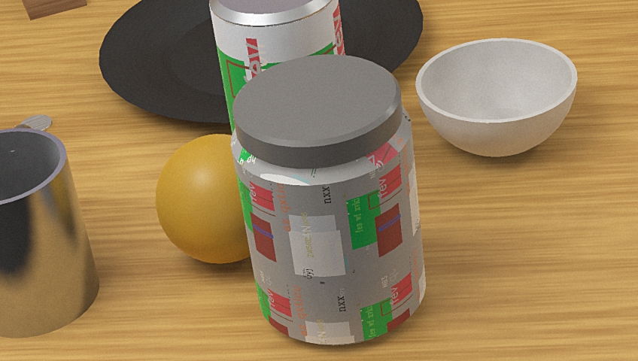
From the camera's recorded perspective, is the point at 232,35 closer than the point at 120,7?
Yes

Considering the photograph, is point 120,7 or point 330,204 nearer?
point 330,204

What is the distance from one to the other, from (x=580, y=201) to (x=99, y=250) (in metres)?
0.26

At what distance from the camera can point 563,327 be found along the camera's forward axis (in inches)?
27.35

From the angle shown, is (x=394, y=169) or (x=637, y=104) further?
(x=637, y=104)

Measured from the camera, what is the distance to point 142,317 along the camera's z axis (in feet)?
2.42

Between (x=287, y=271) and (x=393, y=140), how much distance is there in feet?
0.26

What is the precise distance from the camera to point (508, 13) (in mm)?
947

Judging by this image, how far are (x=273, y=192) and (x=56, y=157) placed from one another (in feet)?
0.46

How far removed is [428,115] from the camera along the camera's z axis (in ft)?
2.63

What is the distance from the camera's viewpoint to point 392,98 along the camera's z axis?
654 millimetres

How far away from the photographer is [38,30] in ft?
3.29

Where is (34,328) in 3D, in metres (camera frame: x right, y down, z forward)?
(-0.142, 0.074, 0.731)

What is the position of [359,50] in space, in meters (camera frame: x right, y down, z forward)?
(0.025, -0.082, 0.918)

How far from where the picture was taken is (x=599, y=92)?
85.8 cm

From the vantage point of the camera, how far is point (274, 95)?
26.30 inches

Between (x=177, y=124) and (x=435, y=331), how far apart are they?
25.2 centimetres
